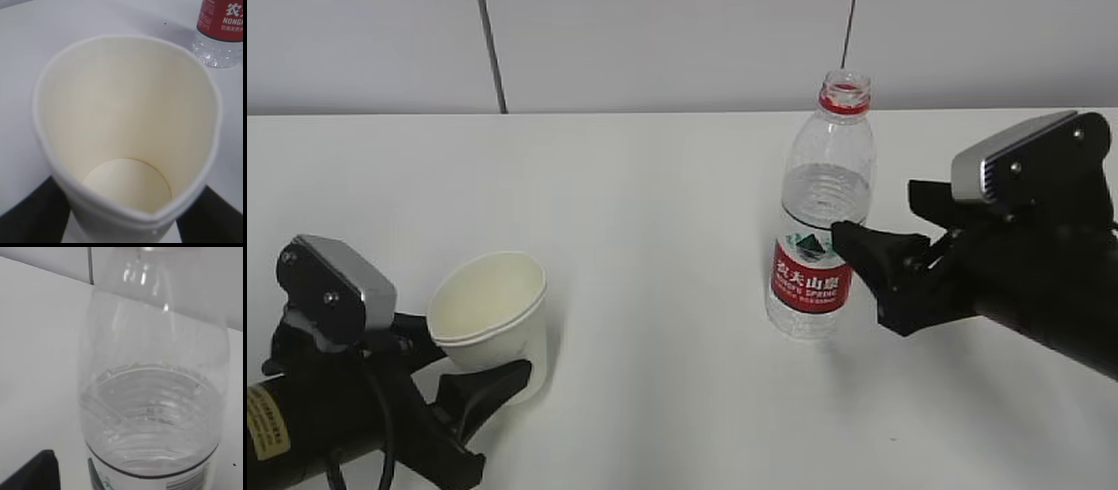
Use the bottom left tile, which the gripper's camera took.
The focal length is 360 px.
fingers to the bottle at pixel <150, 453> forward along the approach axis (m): 0.014
